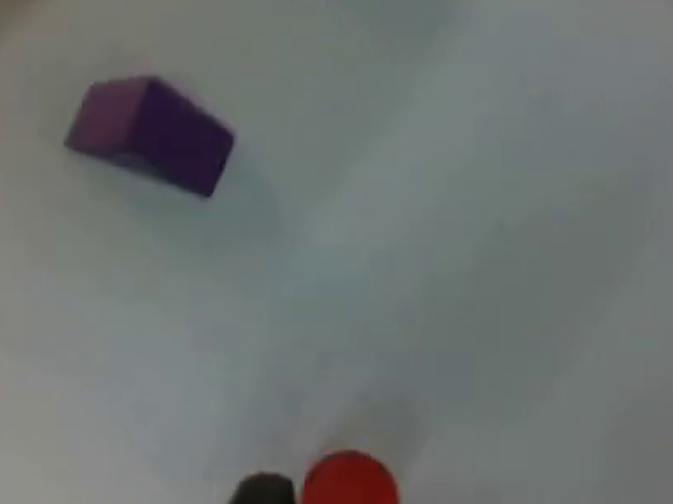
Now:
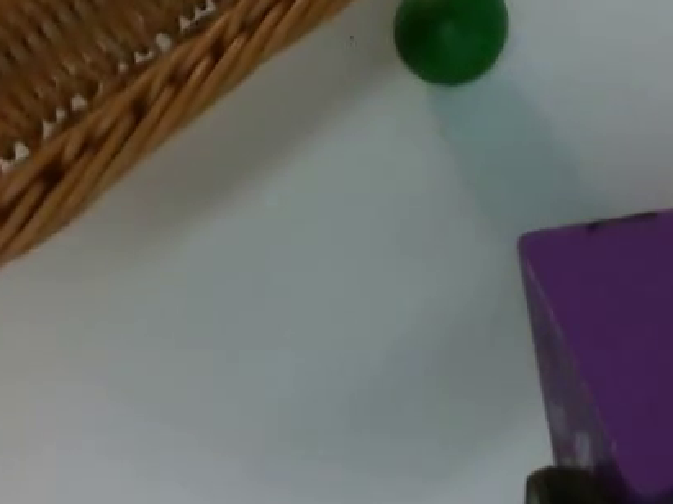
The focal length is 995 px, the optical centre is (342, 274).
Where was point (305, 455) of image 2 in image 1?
[175, 215]
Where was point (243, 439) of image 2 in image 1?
[110, 218]
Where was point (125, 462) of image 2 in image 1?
out of view
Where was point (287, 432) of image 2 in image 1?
[152, 200]
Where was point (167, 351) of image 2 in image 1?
[10, 158]
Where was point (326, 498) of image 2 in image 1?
[207, 247]
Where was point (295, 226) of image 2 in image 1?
[103, 13]
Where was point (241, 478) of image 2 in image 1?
[119, 253]
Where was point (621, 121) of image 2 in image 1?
out of view
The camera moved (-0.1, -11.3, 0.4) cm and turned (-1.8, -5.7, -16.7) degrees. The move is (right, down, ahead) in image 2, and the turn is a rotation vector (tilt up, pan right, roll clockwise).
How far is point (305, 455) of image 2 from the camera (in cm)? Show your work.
Match in image 1: (175, 215)
Lens distortion: small
With the camera's turn undone = (175, 215) rotated by (1.8, 5.7, 16.7) degrees = (302, 154)
Disparity in y = 154 − 455 = -301 px
Pixels from centre = 154 − 274 = -120 px
Depth = (focal length × move down − pixels from centre × move ahead) ÷ disparity = (995 × (-11.3) − (-120) × 0.4) ÷ (-301) = (-11243.5 − (-48)) ÷ (-301) = -11195.5 ÷ (-301) = 37.2 cm
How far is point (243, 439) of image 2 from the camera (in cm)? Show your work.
Match in image 1: (110, 218)
Lens distortion: small
With the camera's turn undone = (110, 218) rotated by (1.8, 5.7, 16.7) degrees = (240, 139)
Disparity in y = 139 − 439 = -300 px
Pixels from centre = 139 − 274 = -135 px
Depth = (focal length × move down − pixels from centre × move ahead) ÷ disparity = (995 × (-11.3) − (-135) × 0.4) ÷ (-300) = (-11243.5 − (-54)) ÷ (-300) = -11189.5 ÷ (-300) = 37.3 cm
